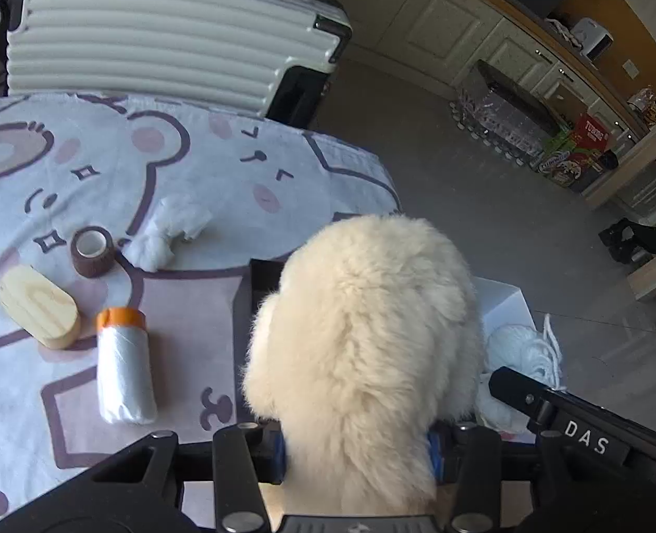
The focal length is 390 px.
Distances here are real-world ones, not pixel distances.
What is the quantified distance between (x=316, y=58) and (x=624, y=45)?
244.9cm

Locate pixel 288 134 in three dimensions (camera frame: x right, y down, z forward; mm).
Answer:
(-58, -194, 545)

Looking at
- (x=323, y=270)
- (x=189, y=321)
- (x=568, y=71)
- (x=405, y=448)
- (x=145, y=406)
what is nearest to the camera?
(x=405, y=448)

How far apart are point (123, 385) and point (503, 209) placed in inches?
45.62

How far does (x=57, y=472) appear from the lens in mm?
213

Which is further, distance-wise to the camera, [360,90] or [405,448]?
[360,90]

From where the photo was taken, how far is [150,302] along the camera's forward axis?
330 millimetres

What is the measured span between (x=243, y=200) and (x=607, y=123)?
1.985 meters

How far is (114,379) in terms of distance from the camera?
246 mm

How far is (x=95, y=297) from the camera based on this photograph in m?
0.309

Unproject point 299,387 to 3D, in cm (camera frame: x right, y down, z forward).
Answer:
(-0.8, 3.3, 10.4)

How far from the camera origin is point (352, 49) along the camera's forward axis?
1.272 m

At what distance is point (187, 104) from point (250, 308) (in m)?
0.358

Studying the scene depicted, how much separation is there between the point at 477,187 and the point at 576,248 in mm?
521

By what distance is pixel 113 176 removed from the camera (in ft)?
1.285

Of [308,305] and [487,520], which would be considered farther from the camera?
[308,305]

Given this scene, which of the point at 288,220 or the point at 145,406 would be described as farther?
the point at 288,220

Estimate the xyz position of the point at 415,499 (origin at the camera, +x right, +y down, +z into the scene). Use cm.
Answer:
(2.4, 6.5, 9.3)

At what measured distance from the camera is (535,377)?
0.186 metres

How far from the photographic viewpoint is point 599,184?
1595 millimetres

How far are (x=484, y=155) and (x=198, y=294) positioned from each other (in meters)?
1.266

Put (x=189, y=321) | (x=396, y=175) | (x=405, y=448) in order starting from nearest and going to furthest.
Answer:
(x=405, y=448) → (x=189, y=321) → (x=396, y=175)

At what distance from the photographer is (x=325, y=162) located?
554 mm
